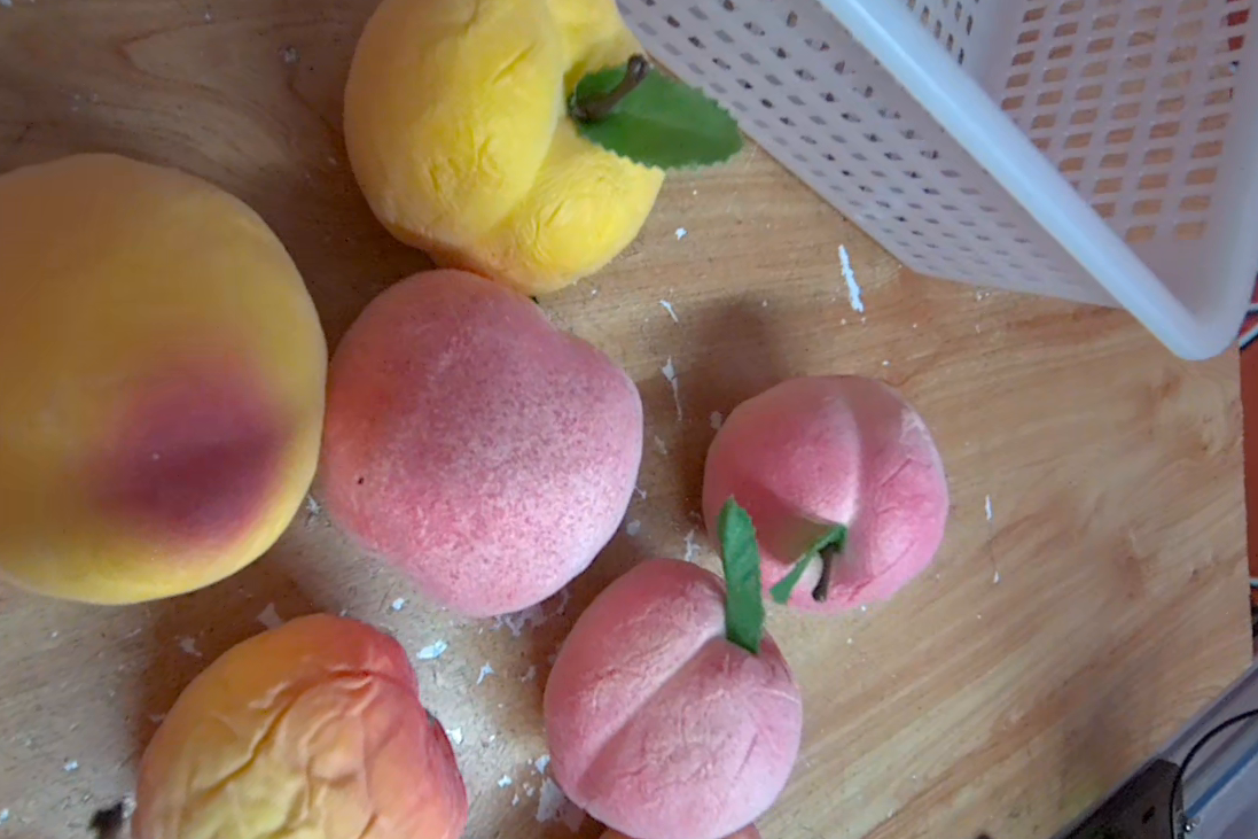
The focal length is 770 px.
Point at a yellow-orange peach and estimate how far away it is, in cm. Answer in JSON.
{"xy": [299, 801], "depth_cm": 15.4}
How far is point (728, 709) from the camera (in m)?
0.202
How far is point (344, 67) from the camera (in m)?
0.215
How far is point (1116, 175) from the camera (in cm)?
29.8
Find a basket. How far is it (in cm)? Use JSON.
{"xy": [1010, 60], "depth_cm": 33.9}
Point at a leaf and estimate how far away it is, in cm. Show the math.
Pixel: (735, 528)
Edge pixels: (737, 501), (746, 650)
Span in the image = √((746 - 737)² + (650 - 501)²) = 149 px
True span ≈ 4.2 cm
Distance = focal length · true span / span in the image = 770 · 4.2 / 149 = 21.7 cm
